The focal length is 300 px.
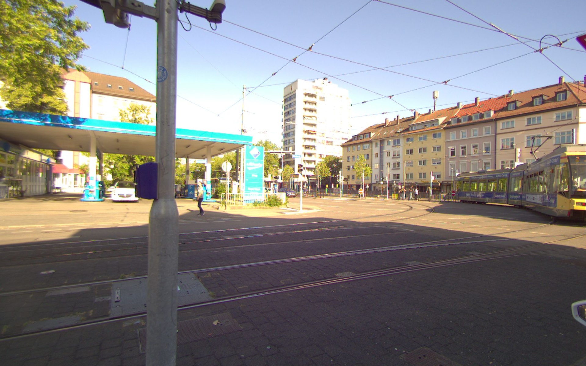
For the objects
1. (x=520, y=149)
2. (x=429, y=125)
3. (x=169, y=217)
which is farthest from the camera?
(x=429, y=125)

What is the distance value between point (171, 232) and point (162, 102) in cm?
770

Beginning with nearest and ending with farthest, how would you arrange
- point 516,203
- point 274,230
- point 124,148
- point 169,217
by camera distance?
point 274,230, point 169,217, point 516,203, point 124,148

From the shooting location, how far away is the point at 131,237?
24.8ft

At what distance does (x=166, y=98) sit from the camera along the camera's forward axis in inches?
65.4

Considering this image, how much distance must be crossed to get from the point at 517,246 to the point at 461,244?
123 cm

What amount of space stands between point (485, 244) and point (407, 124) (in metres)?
69.5

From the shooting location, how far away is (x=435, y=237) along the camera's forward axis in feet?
27.2

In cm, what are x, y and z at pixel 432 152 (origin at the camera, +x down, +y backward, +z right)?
(-683, -6550, 3005)

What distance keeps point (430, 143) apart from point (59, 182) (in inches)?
2706

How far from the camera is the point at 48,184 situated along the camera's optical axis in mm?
34275

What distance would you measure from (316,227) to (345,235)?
1632 millimetres

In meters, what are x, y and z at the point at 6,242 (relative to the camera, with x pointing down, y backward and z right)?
(1.23, -6.73, -6.47)

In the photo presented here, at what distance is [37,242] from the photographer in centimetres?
668

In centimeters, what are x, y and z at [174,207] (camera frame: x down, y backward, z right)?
(125, -1733, -698)

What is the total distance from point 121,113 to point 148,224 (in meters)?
48.6

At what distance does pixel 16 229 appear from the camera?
31.0ft

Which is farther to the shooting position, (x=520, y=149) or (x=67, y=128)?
(x=520, y=149)

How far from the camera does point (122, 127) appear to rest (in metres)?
19.7

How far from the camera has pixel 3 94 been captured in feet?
136

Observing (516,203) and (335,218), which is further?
(516,203)

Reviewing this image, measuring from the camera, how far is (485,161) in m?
56.6

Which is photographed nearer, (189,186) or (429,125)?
(189,186)
